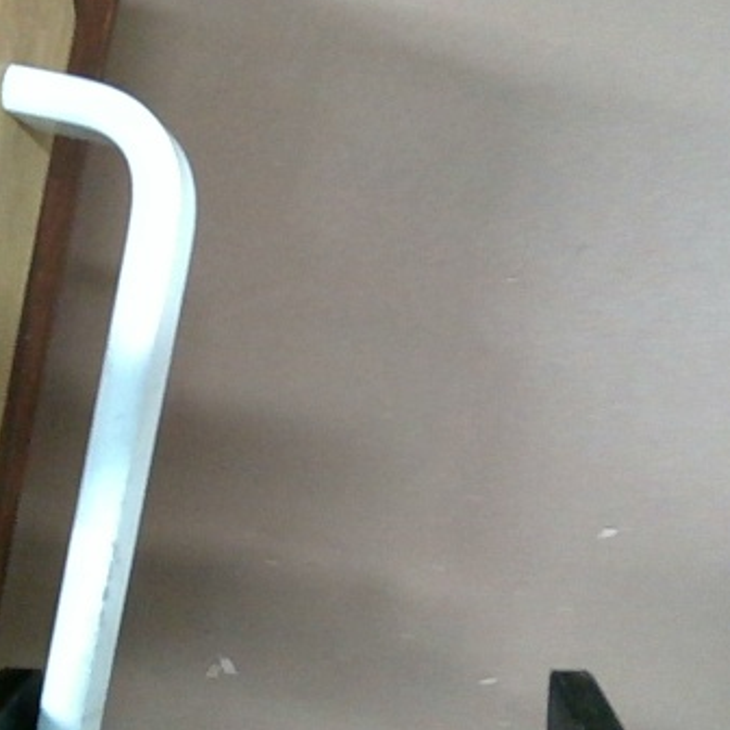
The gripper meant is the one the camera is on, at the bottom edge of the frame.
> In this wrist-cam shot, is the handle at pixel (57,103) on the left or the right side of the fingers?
left
